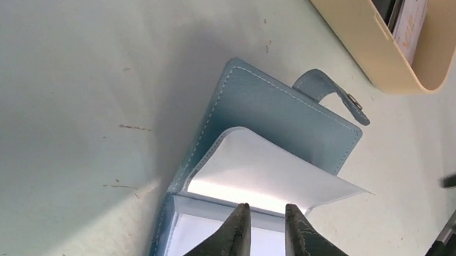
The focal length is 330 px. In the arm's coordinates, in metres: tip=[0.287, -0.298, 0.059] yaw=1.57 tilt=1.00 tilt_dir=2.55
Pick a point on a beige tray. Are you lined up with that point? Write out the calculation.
Beige tray: at (342, 3)
Spot straight below the gripper: (220, 198)
Gap right in the picture ~ 0.080 m
Gap up in the picture ~ 0.114 m
Picture right, in the arm's axes = (cos(yaw), sin(yaw)) = (cos(1.57), sin(1.57)) = (0.001, 1.000)
Picture up, in the arm's axes = (-sin(yaw), cos(yaw)) = (-1.000, 0.001)
Move = gap right * picture right + gap up * picture up = 0.080 * (0.001, 1.000) + 0.114 * (-1.000, 0.001) = (-0.114, 0.080) m
Target = tip + move = (0.287, -0.298) + (-0.114, 0.080) = (0.173, -0.218) m
Distance to move = sqrt((-0.114)**2 + 0.080**2) = 0.139 m
Lined up (within 0.02 m)? 0.139 >= 0.02, so no
